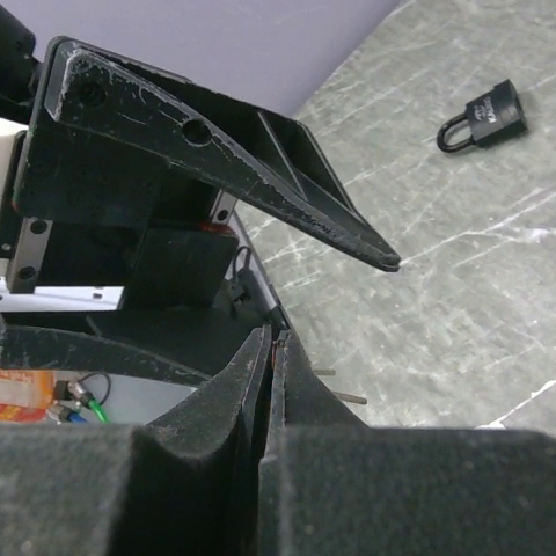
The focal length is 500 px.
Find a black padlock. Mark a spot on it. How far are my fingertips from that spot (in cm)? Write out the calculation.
Where the fingertips would meet: at (275, 339), depth ≈ 14.9 cm
Black padlock: at (492, 115), depth ≈ 49.6 cm
Forward = object depth - fingertip depth = 49.6 - 14.9 = 34.7 cm
Right of the fingertips ≈ 20.2 cm
Down from the fingertips ≈ -17.8 cm
Distance = √(forward² + right² + down²) = √(34.7² + 20.2² + (-17.8)²) = 43.9 cm
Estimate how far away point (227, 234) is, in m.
0.226
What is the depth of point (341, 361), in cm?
54.2
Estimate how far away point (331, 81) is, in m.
0.704
